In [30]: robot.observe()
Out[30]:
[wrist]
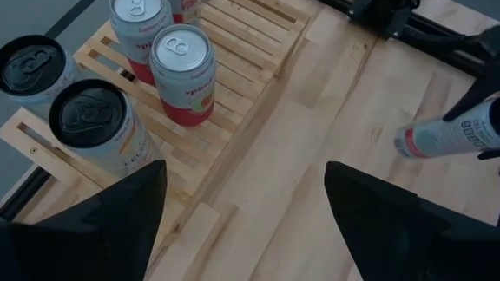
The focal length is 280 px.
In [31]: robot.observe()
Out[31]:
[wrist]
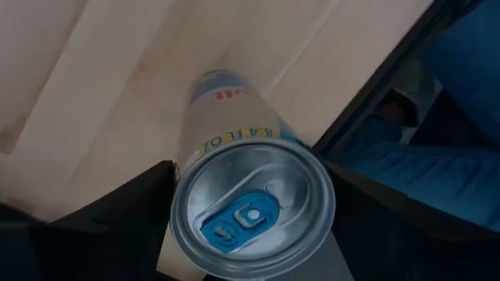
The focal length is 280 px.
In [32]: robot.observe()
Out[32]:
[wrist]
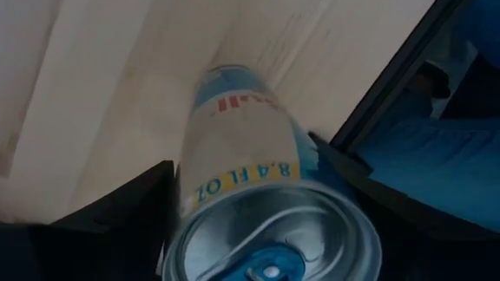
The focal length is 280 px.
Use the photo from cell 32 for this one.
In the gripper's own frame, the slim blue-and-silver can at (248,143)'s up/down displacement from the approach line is 2.3 cm up.
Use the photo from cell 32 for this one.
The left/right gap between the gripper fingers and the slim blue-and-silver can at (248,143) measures 0.3 cm to the left.
